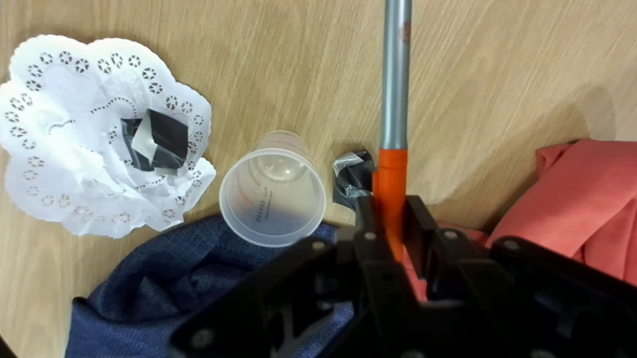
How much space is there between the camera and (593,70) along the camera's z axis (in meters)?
0.403

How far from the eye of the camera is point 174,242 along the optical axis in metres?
0.436

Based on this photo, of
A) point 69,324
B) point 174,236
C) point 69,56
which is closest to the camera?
point 69,56

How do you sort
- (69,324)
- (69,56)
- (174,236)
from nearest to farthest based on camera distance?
(69,56) < (174,236) < (69,324)

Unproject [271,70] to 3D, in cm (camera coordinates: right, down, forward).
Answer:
(-5.2, -11.5, 38.6)

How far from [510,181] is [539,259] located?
0.378 m

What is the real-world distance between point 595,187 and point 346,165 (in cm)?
27.2

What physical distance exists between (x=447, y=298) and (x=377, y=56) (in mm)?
318

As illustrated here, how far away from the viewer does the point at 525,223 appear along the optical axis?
41.9 centimetres

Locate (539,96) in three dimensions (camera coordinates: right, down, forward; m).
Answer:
(0.245, -0.093, 0.410)

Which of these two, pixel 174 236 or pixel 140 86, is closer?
pixel 140 86

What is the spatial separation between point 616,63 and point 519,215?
195mm

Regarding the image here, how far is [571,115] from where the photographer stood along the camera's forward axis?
1.384 ft

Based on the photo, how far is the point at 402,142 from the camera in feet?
0.518

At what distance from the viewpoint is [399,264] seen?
10.4 cm

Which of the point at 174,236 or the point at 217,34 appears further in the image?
the point at 174,236

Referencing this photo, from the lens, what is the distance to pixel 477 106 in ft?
1.348

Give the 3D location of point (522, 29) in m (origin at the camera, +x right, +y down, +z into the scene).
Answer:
(0.210, -0.157, 0.382)

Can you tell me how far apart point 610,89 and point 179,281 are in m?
0.549

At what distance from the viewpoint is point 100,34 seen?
36.5 cm

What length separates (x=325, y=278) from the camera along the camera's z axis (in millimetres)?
119

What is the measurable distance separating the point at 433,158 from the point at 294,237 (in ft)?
0.656
